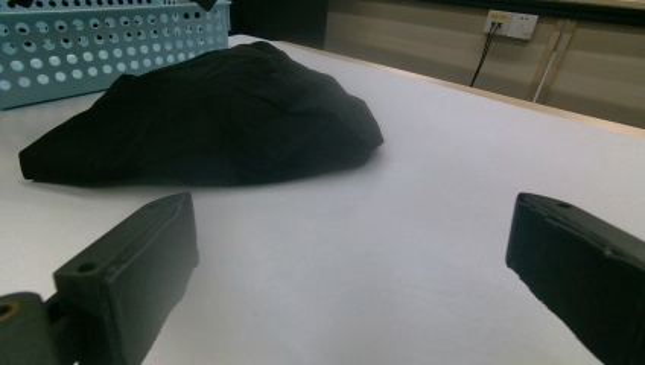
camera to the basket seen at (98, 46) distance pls Depth: 34.6 centimeters.
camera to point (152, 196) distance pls Depth: 22.1 centimeters.
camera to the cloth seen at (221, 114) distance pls Depth: 23.3 centimeters.
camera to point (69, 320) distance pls Depth: 5.5 centimeters.
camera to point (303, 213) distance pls Depth: 21.4 centimeters.
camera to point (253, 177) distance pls Depth: 23.8 centimeters.
